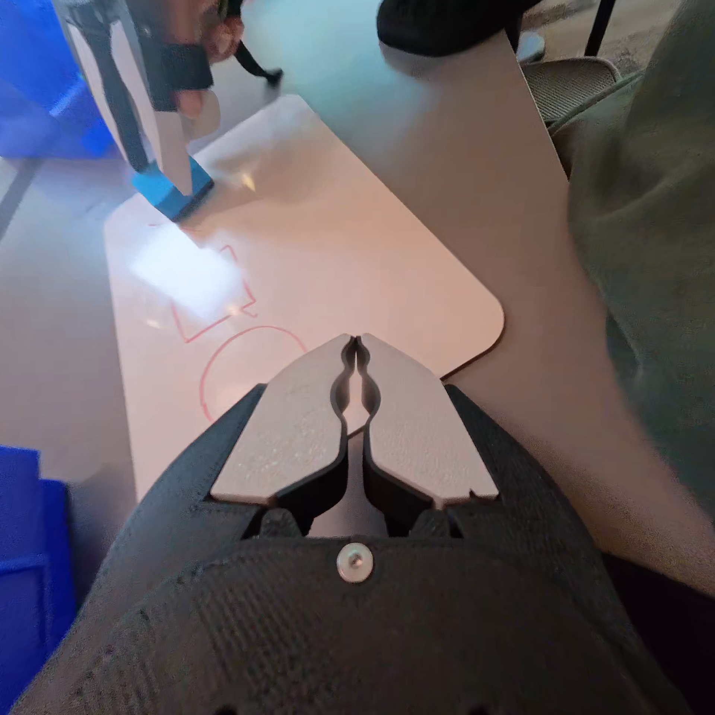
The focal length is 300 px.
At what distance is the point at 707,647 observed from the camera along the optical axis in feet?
0.288

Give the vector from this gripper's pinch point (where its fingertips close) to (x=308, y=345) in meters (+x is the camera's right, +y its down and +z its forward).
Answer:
(-0.030, 0.001, 0.039)

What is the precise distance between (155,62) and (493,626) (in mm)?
290

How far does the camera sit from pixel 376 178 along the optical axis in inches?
8.63

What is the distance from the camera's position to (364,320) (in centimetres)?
17.9

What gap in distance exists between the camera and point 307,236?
217 millimetres

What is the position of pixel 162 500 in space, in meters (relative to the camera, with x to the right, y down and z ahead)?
(-0.041, 0.030, 0.063)

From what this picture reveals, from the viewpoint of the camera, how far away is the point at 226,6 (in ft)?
0.725

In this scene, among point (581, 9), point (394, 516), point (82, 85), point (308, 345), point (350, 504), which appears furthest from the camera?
point (581, 9)

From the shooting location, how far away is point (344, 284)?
0.192 m

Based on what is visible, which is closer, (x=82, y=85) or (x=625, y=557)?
(x=625, y=557)

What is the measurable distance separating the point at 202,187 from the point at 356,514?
0.275 meters

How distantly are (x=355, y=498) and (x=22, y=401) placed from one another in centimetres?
28.2

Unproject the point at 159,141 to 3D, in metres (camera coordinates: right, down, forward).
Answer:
(-0.135, -0.148, 0.205)

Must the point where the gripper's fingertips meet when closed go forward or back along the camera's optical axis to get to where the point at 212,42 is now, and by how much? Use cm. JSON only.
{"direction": "forward", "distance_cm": 7.7}

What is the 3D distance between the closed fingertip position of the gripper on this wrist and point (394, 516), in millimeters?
86

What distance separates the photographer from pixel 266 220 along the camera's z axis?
23.6 centimetres

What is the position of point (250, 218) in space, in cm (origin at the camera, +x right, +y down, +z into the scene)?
(-8.6, -11.2, 24.2)

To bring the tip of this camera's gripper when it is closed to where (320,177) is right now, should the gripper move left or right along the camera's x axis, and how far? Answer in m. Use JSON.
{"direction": "left", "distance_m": 0.029}

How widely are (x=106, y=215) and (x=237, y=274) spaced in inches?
8.17

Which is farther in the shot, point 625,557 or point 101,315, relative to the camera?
point 101,315

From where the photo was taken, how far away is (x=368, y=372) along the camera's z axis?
0.102 metres

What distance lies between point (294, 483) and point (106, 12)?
0.283m

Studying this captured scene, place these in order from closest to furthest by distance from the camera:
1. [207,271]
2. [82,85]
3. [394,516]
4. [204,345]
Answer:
[394,516]
[204,345]
[207,271]
[82,85]

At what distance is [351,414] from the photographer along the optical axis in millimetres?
160

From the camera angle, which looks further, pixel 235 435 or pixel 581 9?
pixel 581 9

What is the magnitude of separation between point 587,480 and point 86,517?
270 mm
